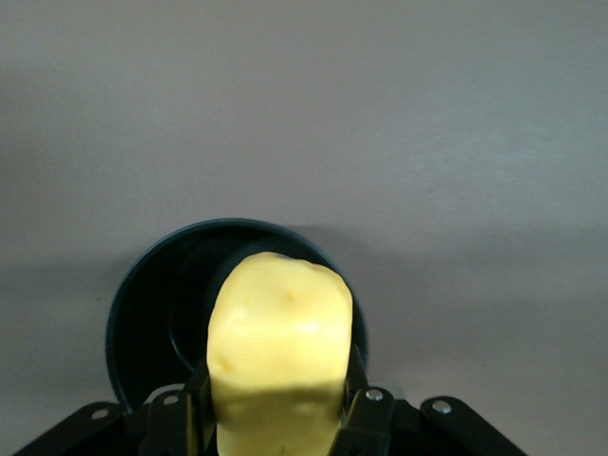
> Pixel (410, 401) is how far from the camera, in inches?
Close to 12.6 in.
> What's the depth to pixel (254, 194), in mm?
It's about 316 mm away.
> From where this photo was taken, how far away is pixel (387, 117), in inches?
Depth: 12.2 in.
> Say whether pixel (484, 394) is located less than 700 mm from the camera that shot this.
yes
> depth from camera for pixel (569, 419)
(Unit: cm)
Roughly 31.8 cm.
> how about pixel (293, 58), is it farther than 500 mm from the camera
no
